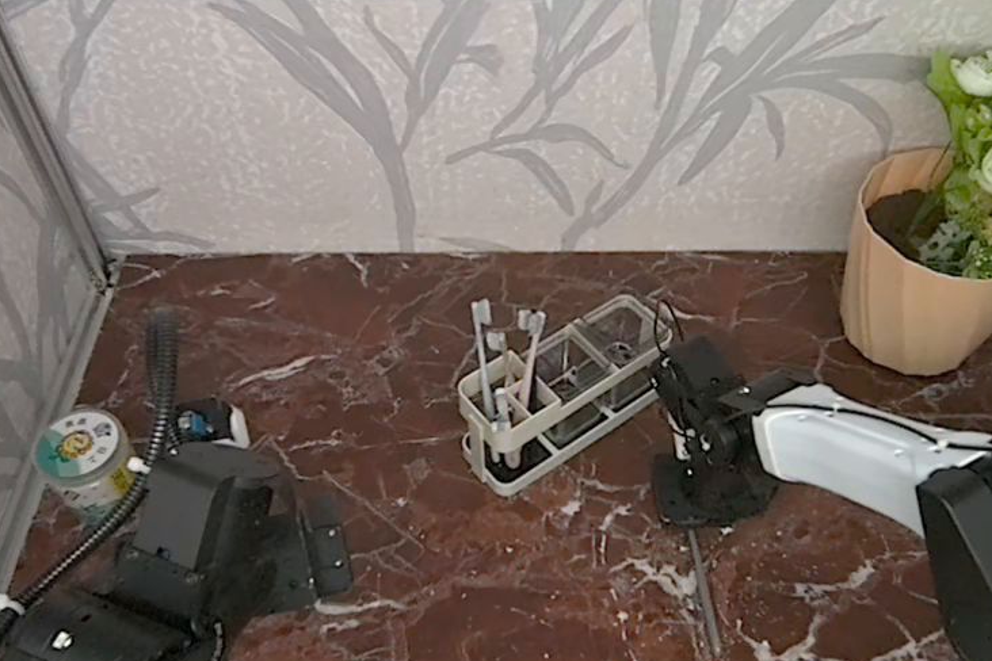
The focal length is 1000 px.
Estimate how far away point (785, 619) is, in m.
0.938
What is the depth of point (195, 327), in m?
1.174
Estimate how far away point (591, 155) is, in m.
1.159
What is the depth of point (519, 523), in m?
1.001
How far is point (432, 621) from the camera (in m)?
0.940
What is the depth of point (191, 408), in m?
0.642
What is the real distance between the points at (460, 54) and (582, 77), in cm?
13.5
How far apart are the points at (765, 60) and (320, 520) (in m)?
0.703
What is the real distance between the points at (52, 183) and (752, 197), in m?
0.817
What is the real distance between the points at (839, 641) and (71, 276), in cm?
97.7
